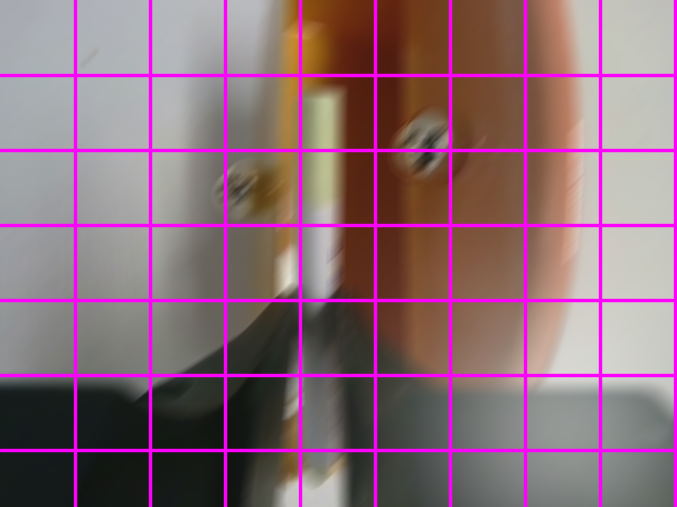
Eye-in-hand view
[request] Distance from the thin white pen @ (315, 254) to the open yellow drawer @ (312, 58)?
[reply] Approximately 157 mm
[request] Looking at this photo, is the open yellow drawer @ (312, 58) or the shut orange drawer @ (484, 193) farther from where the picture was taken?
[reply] The open yellow drawer
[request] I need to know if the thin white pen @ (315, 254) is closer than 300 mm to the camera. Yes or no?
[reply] Yes
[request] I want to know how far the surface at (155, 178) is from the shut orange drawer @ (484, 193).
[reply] Approximately 258 mm
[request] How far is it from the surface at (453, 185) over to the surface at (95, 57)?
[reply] Approximately 295 mm
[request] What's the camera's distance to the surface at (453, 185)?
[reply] Approximately 154 mm
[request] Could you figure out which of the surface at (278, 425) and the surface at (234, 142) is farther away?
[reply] The surface at (234, 142)
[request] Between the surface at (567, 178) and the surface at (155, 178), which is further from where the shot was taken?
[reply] The surface at (155, 178)
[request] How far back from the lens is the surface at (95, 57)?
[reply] Approximately 331 mm
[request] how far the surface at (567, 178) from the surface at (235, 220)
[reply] Approximately 263 mm
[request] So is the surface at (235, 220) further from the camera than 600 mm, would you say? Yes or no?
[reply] No
